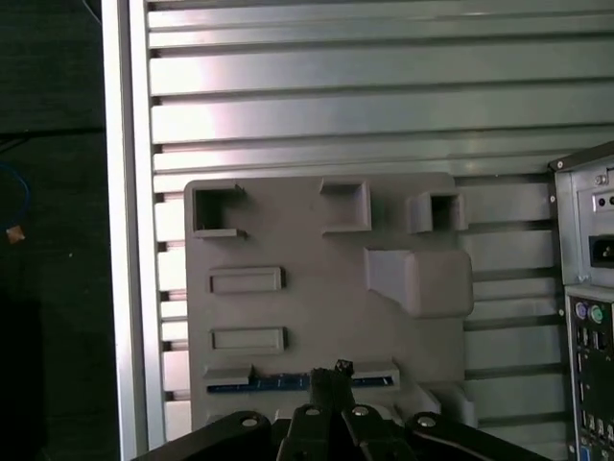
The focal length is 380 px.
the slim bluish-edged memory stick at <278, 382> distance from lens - 281 mm
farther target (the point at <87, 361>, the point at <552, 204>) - the point at <87, 361>
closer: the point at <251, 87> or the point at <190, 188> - the point at <190, 188>
